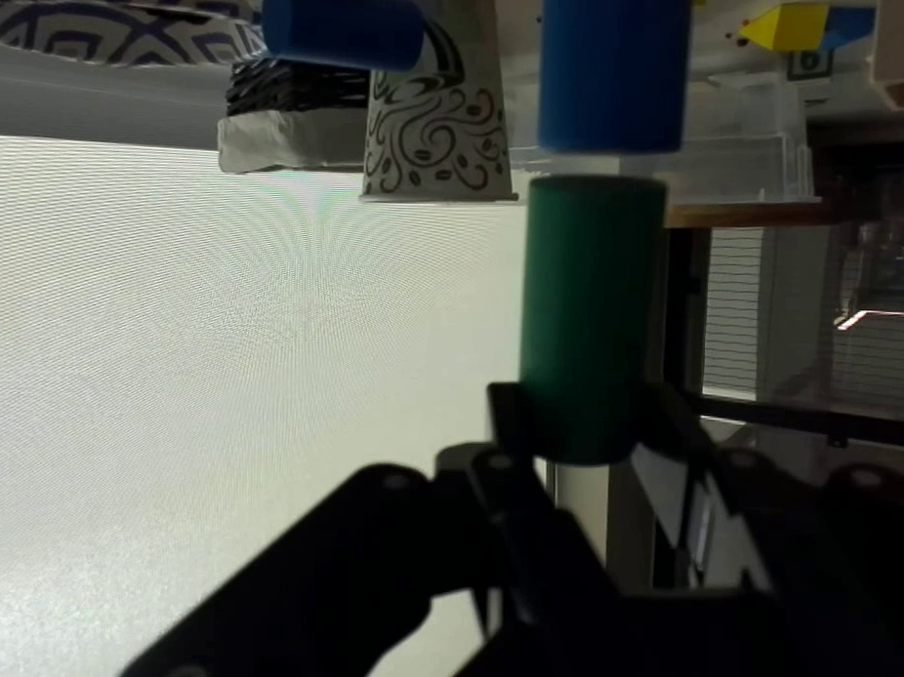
<question>How much distance separates the camera from the upright blue block at column 616, row 79, in cm? Answer in JSON.</question>
<answer>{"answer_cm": 13.3}</answer>
<question>how wide the green block at column 593, row 312 is, in cm? Answer in JSON.</question>
<answer>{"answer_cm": 2.6}</answer>
<question>How long is the green block at column 593, row 312, in cm? Answer in JSON.</question>
<answer>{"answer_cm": 6.0}</answer>
<question>Where along the depth axis is the green block at column 593, row 312, counting from the camera, in cm? Answer in JSON.</question>
<answer>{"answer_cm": 14.3}</answer>
